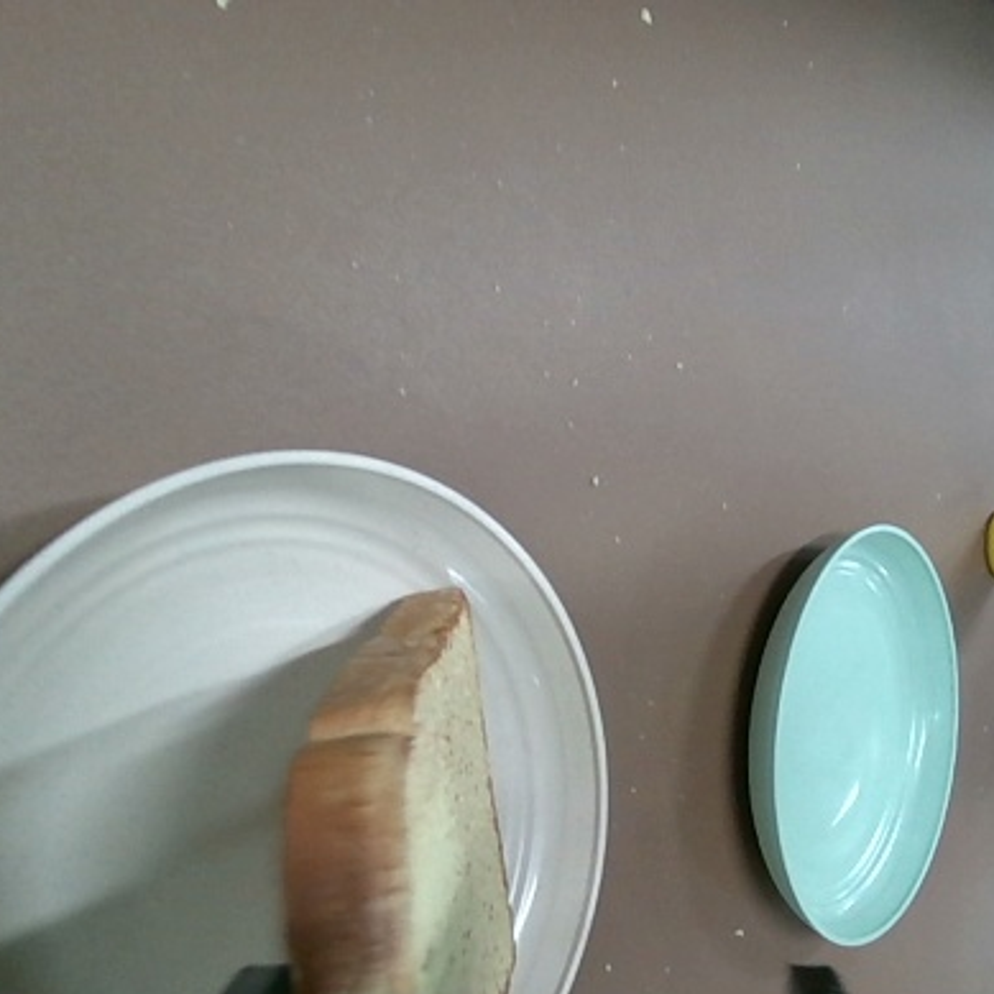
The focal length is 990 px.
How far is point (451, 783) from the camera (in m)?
0.184
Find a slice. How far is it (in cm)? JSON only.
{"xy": [394, 857], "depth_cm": 13.4}
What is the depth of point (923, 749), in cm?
56.0
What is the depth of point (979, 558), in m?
0.659
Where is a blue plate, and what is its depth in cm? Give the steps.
Location: (854, 729)
Edge pixels: (854, 535), (854, 944)
Size in pixels = 944 - 535 = 409 px
True size: about 20.0 cm
Depth = focal length * true size / size in pixels = 990 * 20.0 / 409 = 48.4 cm
